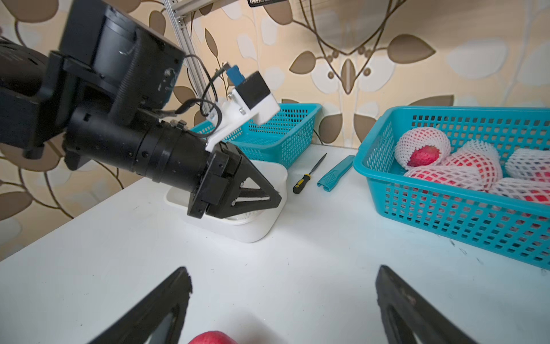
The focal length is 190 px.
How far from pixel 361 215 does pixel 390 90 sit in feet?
0.933

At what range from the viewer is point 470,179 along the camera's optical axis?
0.258 metres

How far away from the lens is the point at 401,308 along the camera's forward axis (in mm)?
77

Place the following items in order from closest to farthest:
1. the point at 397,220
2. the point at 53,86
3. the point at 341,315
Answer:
the point at 53,86, the point at 341,315, the point at 397,220

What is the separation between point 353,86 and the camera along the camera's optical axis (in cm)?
47.9

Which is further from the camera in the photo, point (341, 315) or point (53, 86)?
point (341, 315)

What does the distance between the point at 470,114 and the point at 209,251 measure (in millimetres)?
532

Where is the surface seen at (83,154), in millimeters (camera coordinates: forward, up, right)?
(172, 11, -175)

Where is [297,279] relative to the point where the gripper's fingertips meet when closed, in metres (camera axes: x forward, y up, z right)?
(0.179, -0.097, 0.026)

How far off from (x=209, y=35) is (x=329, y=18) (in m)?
0.430

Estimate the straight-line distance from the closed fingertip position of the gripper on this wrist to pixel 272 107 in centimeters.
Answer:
16.0

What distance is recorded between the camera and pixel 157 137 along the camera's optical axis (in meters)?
0.188

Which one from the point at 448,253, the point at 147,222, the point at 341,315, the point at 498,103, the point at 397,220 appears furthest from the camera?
the point at 147,222

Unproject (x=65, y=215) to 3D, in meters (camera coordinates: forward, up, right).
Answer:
(0.563, -0.129, -0.627)

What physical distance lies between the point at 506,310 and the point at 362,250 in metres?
0.147

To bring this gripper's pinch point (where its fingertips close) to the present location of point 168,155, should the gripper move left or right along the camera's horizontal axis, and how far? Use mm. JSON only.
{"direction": "left", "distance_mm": 110}

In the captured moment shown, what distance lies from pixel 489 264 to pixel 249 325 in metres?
0.311

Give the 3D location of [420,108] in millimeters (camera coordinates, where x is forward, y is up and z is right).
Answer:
(400, 117, 294)

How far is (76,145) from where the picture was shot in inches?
6.53

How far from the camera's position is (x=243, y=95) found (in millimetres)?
205

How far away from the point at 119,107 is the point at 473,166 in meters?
0.443

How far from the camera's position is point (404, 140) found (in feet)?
1.229

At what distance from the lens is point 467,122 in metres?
0.363

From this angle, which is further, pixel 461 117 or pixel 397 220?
pixel 461 117

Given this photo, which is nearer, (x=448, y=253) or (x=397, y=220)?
(x=448, y=253)

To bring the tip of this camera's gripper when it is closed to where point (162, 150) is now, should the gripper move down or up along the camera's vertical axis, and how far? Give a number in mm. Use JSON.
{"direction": "up", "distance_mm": 67}

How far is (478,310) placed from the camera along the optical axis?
0.209m
